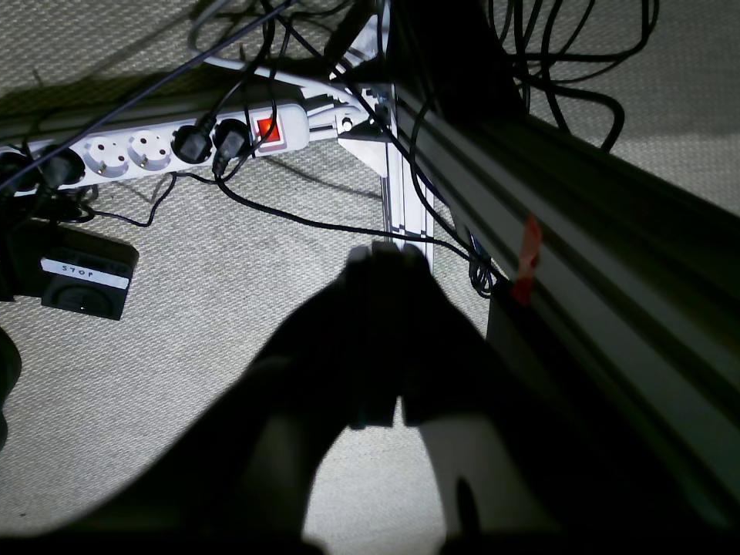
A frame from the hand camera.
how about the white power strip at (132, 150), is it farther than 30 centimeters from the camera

yes

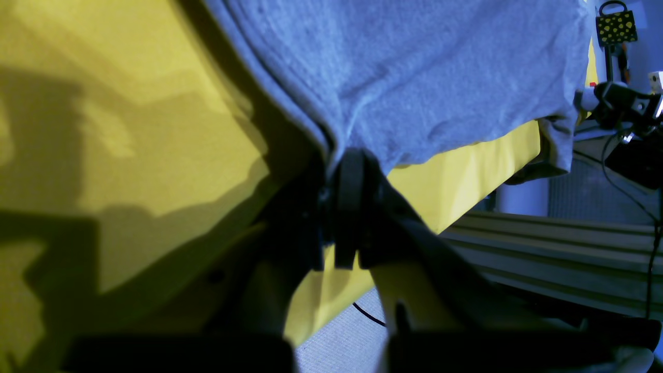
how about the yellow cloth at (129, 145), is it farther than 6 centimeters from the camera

yes

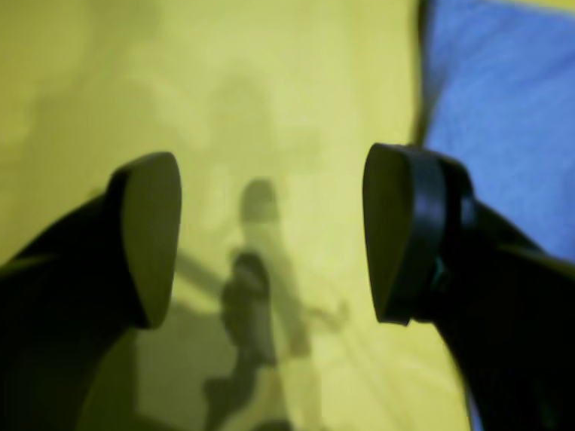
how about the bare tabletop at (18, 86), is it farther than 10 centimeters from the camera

yes

